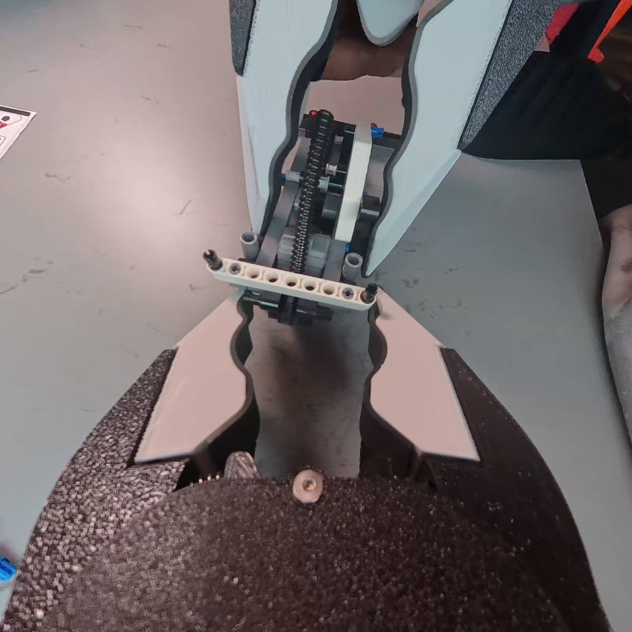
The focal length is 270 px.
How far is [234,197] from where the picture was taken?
198 mm

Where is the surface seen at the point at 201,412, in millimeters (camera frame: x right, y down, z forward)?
(-30, 26, 70)

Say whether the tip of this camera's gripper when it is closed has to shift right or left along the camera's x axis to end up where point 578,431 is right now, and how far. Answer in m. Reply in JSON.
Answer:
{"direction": "right", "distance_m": 0.157}

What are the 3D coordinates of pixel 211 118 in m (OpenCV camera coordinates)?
(-0.088, -0.166, 0.224)

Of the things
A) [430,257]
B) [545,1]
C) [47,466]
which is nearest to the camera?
[545,1]

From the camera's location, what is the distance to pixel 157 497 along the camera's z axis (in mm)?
53

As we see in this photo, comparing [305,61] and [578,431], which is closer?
[305,61]

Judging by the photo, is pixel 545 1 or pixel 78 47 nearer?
pixel 545 1

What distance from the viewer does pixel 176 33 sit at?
0.847ft

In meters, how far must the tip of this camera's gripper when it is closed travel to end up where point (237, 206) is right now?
0.098

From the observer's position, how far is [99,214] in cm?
18.4

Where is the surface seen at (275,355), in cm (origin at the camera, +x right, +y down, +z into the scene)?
(-2.5, 2.4, 16.1)

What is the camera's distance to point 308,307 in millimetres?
119

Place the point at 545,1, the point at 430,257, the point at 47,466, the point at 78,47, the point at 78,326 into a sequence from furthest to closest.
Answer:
1. the point at 78,47
2. the point at 430,257
3. the point at 78,326
4. the point at 47,466
5. the point at 545,1

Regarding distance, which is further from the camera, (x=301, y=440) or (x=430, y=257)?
(x=430, y=257)

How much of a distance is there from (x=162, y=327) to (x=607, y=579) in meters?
0.273

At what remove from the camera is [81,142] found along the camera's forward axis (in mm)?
204

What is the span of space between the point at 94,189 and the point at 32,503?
19.3 centimetres

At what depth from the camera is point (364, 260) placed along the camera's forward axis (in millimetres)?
132

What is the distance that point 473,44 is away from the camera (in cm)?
8.6

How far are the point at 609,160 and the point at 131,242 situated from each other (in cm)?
41.5

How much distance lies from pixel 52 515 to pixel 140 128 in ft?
0.869

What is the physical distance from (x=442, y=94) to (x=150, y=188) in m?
0.195

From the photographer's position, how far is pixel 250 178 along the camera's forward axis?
0.396ft

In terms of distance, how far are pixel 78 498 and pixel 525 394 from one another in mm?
209

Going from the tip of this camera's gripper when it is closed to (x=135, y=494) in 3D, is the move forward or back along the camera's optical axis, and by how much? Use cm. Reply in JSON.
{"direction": "back", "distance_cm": 9.9}

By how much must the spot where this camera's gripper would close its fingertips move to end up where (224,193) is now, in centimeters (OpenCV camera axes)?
(-6.9, -7.7, 4.6)
